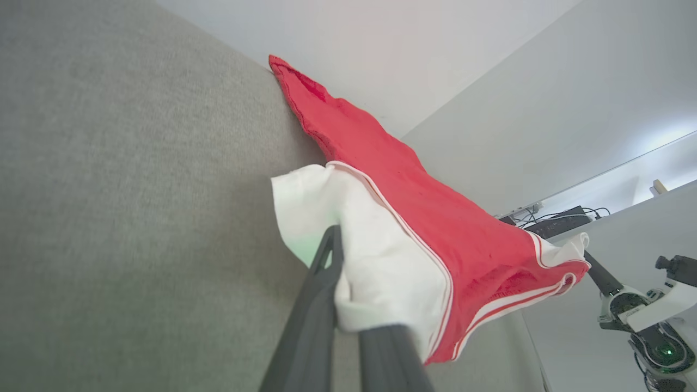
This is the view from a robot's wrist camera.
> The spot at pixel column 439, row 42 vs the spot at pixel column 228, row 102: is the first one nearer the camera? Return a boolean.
false
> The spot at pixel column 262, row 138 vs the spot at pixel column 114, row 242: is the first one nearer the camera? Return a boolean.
false
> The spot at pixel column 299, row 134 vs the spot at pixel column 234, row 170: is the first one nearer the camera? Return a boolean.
false
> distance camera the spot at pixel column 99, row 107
173 millimetres
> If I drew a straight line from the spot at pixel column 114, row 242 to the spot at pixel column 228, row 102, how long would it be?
160 millimetres
